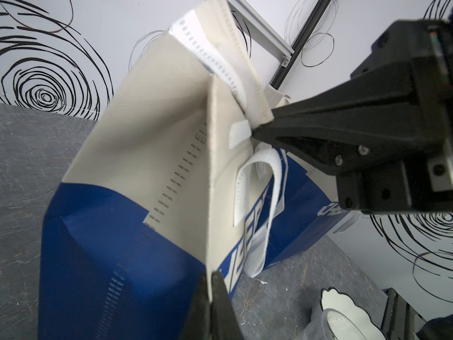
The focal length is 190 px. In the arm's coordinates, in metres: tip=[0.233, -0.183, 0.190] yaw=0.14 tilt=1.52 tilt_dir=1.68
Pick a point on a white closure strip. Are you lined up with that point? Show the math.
White closure strip: pixel (187, 30)
Where the gripper would land if lowered vertically: (209, 279)
Offset right in the image: about -0.054 m
Offset up in the image: about 0.037 m
Image right, in the arm's axes = (cos(yaw), sin(yaw)) = (cos(0.14), sin(0.14)) = (0.990, 0.140)
Image up, in the arm's axes = (-sin(yaw), cos(yaw)) = (-0.140, 0.990)
Move = offset right * image right + offset up * image up = -0.054 * (0.990, 0.140) + 0.037 * (-0.140, 0.990) = (-0.059, 0.029) m
Goal = tip + move = (0.233, -0.183) + (-0.059, 0.029) = (0.174, -0.154) m
Length of the move = sqrt((-0.059)^2 + 0.029^2) = 0.066 m
Lined up (within 0.02 m)? 0.066 >= 0.02, so no
